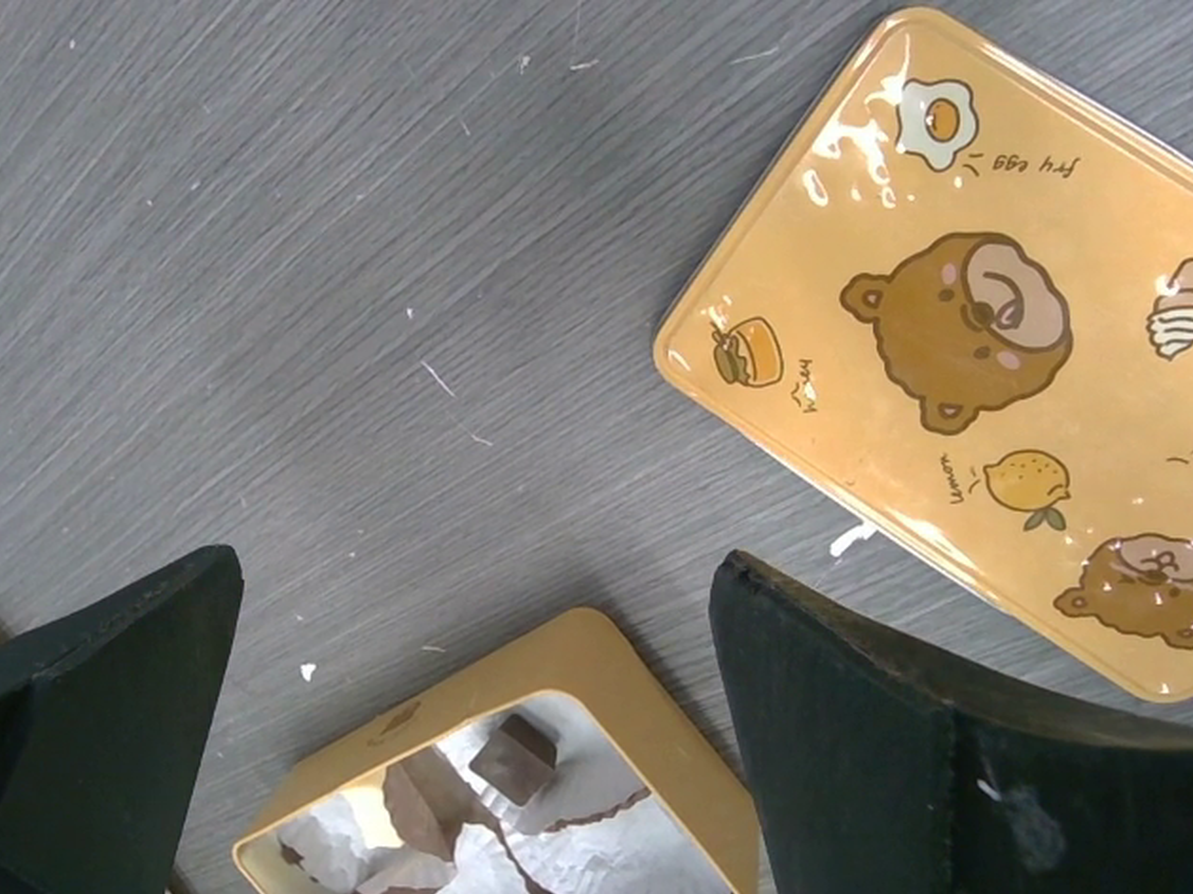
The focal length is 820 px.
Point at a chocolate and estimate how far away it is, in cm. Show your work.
Position in the image: (514, 762)
Edge pixels: (497, 788), (541, 731)
Span in the image = √((541 - 497)² + (788 - 731)²) = 72 px
Real span ≈ 2.8 cm
Depth = focal length · real span / span in the image = 820 · 2.8 / 72 = 31.9 cm
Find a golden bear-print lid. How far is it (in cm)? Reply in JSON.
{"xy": [981, 322], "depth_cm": 21.9}
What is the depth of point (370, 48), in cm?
25.5
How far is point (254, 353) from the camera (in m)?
0.310
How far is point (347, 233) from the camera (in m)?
0.280
